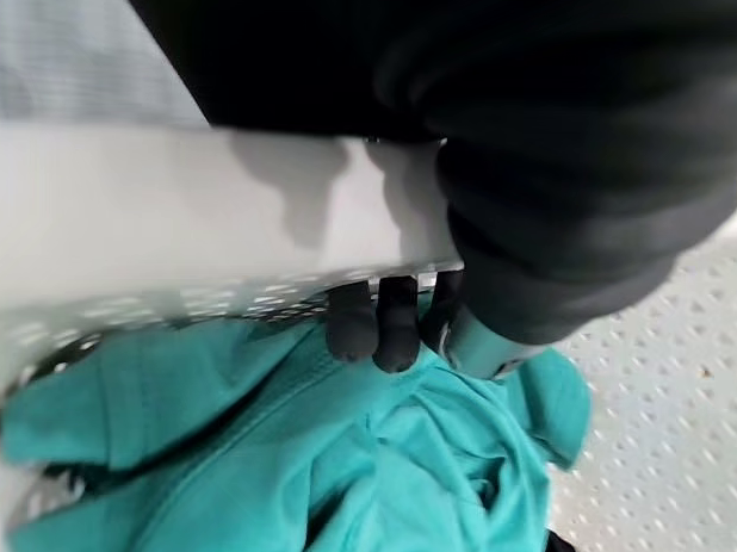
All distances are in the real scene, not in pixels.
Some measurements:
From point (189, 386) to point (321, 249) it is 7.6cm.
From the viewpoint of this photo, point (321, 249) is 7.5cm away.
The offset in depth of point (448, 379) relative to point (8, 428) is 8.2cm.
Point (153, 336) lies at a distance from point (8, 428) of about 4.2cm.
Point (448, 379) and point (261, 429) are 9.9cm apart.
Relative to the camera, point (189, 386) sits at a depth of 11.9cm.
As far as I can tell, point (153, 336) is 12.3cm from the camera.
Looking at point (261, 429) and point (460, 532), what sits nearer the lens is point (261, 429).
